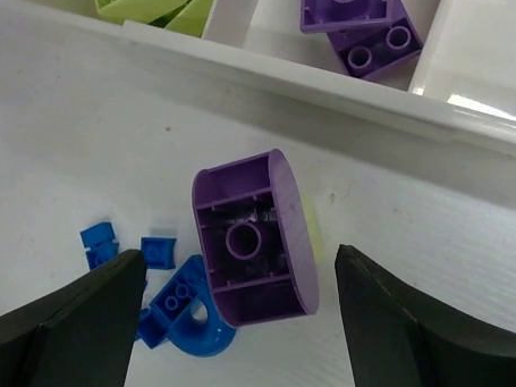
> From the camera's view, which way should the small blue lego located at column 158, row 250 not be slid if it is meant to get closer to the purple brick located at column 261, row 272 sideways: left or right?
Left.
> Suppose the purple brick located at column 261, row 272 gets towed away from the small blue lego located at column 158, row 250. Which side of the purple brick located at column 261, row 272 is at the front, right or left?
Right.
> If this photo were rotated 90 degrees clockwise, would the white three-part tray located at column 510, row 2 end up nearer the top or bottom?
Bottom.
